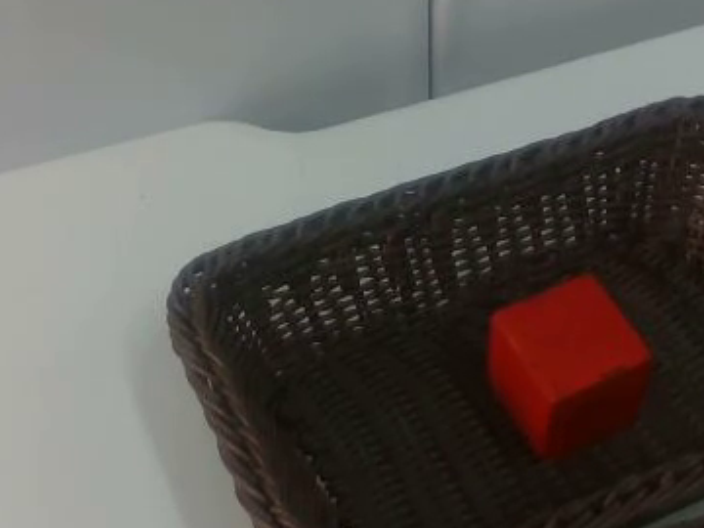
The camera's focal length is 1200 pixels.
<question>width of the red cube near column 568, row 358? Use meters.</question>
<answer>Just about 0.065 meters.</answer>
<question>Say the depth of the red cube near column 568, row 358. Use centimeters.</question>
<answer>That's 48.3 centimeters.</answer>
